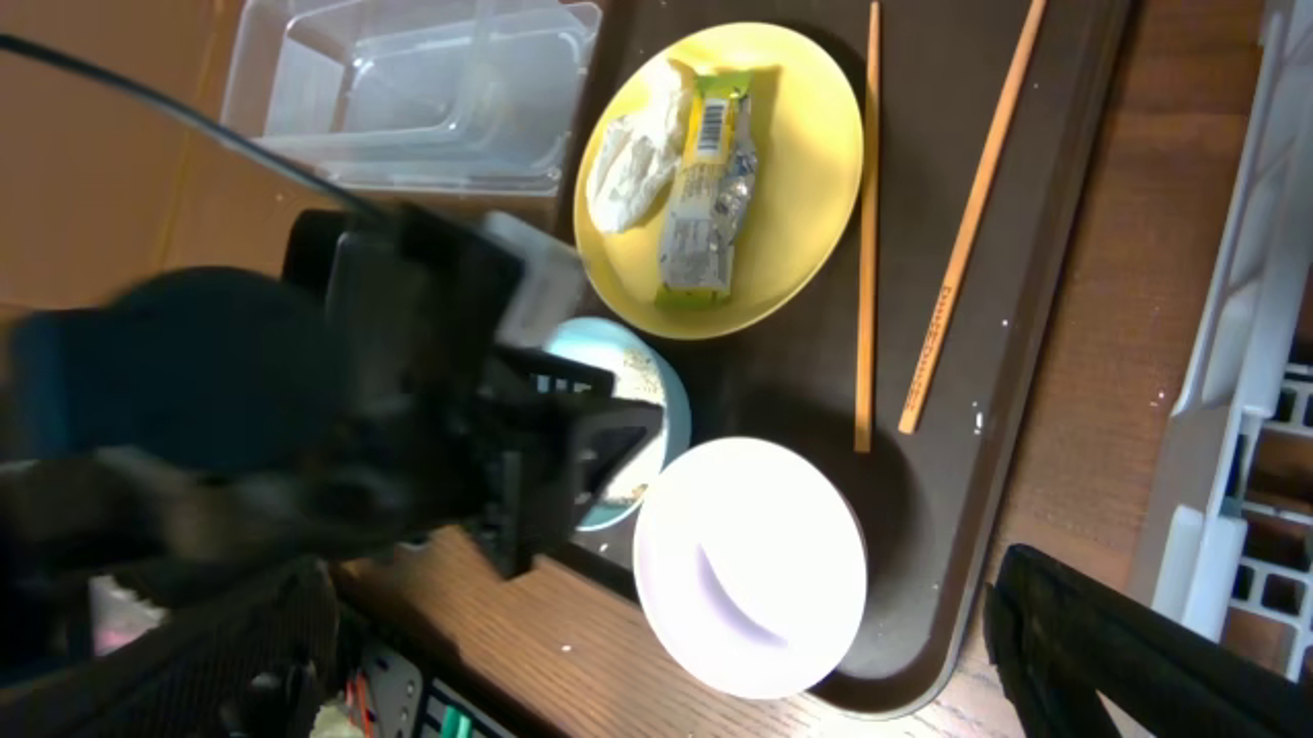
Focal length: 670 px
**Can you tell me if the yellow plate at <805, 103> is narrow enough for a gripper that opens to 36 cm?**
yes

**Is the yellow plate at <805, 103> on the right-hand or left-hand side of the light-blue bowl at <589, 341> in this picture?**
right

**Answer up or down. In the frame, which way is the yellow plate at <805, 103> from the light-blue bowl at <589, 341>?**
up

